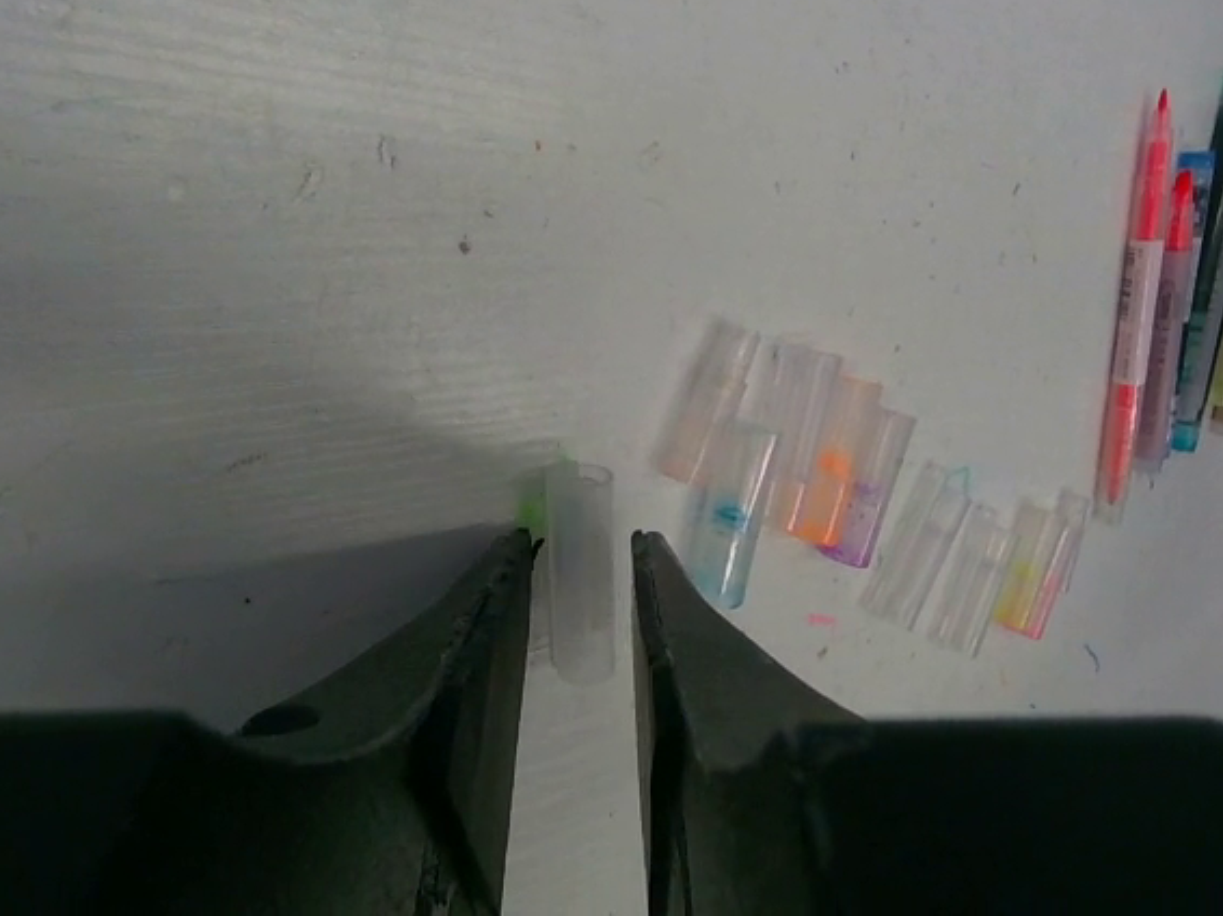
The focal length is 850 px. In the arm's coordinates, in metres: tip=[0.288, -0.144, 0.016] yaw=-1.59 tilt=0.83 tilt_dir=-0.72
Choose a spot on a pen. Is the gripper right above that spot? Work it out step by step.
Pen: pixel (1144, 236)
Spot straight below the gripper: (557, 526)
Error right in the image ~ 0.217 m
Error up in the image ~ 0.050 m
Image right, in the arm's axes = (cos(yaw), sin(yaw)) = (cos(-1.59), sin(-1.59)) = (-0.019, -1.000)
Image up, in the arm's axes = (-sin(yaw), cos(yaw)) = (1.000, -0.019)
Move = error right * image right + error up * image up = 0.217 * (-0.019, -1.000) + 0.050 * (1.000, -0.019) = (0.046, -0.218) m
New position = tip + move = (0.288, -0.144) + (0.046, -0.218) = (0.334, -0.362) m
Distance to move = sqrt(0.046**2 + (-0.218)**2) = 0.223 m
Lined up (within 0.02 m)? 0.223 >= 0.02, so no
